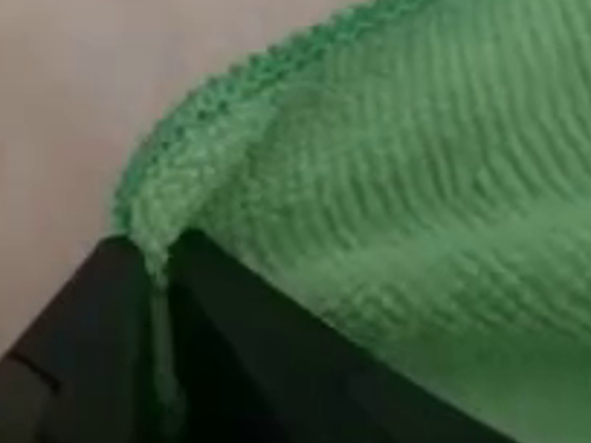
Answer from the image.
Camera distance of the spot at (296,53)? Give it in m.
0.109
Is the spot at (44,409) farther from the camera than the spot at (253,227)? Reply YES or NO.
NO.
what depth is the spot at (36,137) at
Give it in m.
0.102
distance from camera to the spot at (10,13)? Give it in m.
0.102
what is distance of the spot at (543,1) to the camera
Give it in m.
0.112
Tell me how far it is between the spot at (10,13) and the spot at (291,123). Give it in m.
0.035
